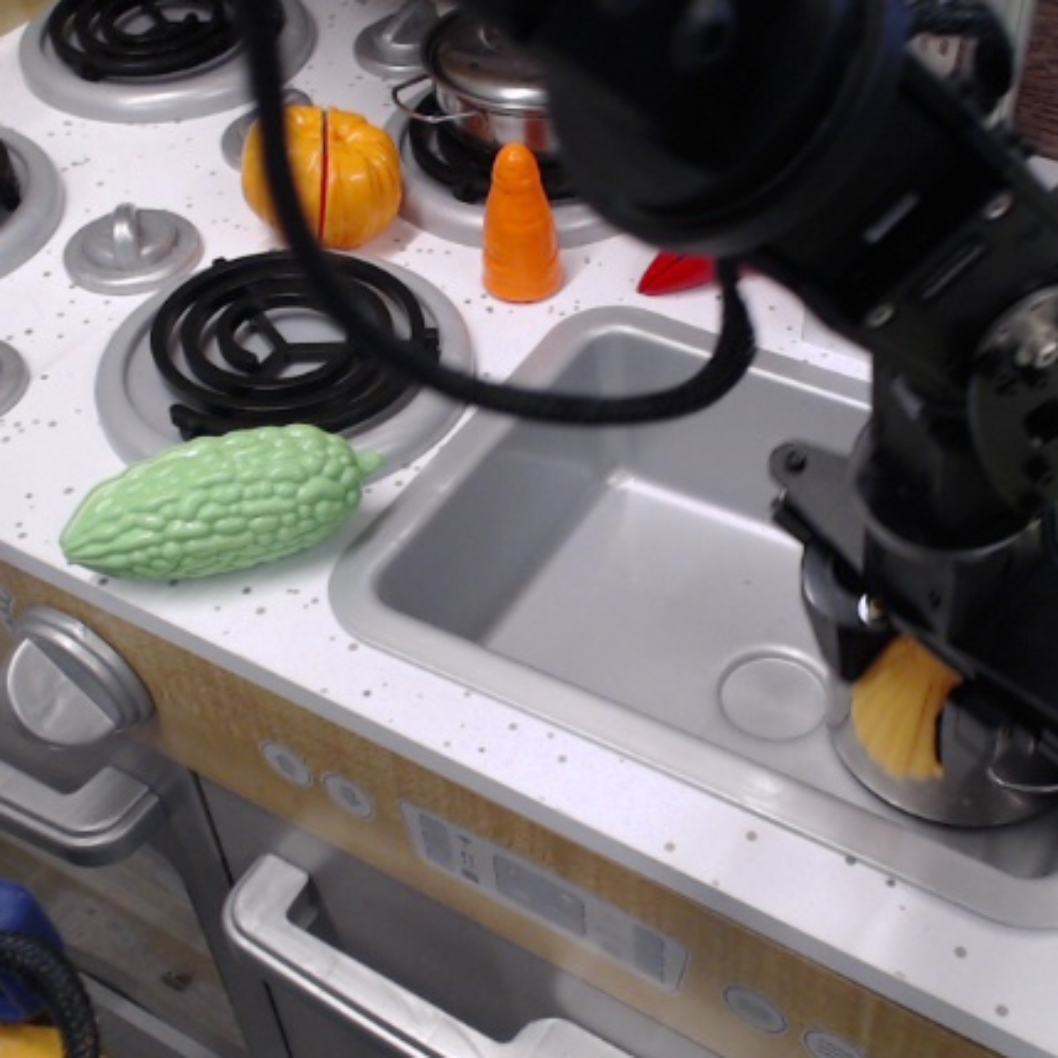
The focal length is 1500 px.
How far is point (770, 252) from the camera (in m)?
0.20
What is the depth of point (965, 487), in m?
0.28
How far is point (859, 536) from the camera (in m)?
0.34
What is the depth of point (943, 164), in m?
0.20
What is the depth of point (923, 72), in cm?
19.0
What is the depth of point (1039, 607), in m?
0.33
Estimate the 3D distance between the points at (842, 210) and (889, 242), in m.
0.02
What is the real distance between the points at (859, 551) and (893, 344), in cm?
12.7
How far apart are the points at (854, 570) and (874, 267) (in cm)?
15.3
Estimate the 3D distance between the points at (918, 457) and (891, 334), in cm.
6.4
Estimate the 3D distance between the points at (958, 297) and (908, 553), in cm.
8.5
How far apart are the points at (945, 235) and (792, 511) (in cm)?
16.5
